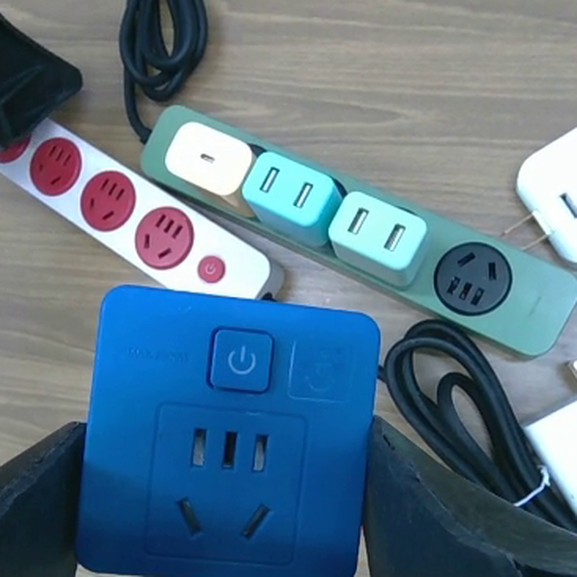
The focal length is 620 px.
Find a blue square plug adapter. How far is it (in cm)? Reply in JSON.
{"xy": [228, 425], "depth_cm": 12.6}
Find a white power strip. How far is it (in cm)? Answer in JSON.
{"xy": [154, 230], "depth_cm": 35.6}
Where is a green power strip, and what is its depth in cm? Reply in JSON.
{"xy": [529, 319], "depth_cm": 30.0}
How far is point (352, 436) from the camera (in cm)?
12.8
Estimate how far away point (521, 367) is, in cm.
32.6
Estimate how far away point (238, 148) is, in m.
0.30
